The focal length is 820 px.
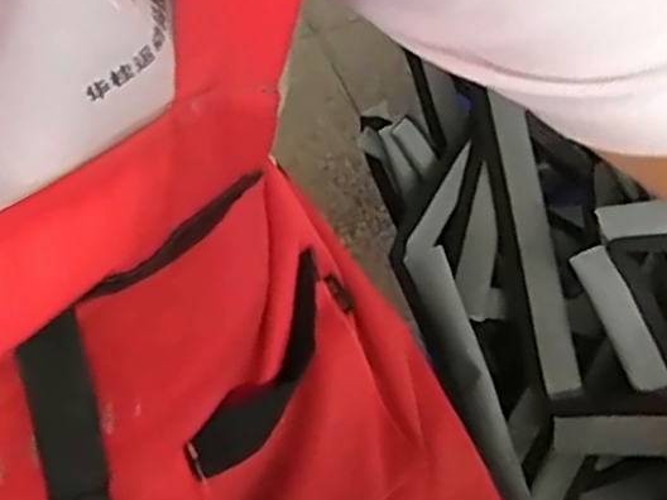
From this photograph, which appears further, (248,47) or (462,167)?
(462,167)

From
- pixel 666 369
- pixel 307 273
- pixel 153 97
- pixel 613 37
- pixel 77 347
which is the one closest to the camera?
pixel 613 37

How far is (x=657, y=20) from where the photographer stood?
197mm

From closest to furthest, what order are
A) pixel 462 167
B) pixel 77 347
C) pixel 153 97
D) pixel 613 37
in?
pixel 613 37
pixel 153 97
pixel 77 347
pixel 462 167

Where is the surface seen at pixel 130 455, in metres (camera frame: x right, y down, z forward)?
(-0.084, 0.085, 0.339)

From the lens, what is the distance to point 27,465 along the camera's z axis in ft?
1.02

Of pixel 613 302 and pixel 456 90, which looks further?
pixel 456 90

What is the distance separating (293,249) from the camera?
43.5 centimetres

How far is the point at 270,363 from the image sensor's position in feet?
1.32

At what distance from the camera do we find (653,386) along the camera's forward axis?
1.662 ft

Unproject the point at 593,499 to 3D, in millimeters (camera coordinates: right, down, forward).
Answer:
(177, 171, 576)

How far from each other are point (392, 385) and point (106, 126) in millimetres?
265

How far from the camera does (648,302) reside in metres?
0.51

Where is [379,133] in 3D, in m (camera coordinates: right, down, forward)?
(0.033, -0.084, 0.595)

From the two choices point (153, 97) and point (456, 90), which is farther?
point (456, 90)

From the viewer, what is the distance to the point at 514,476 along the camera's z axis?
1.661 feet

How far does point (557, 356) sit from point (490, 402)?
6.2 centimetres

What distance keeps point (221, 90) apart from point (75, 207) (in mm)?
56

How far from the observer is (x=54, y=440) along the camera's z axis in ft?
1.02

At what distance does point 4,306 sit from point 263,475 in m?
0.21

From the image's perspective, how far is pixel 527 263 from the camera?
1.873 feet

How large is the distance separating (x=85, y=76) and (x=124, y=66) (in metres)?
0.01
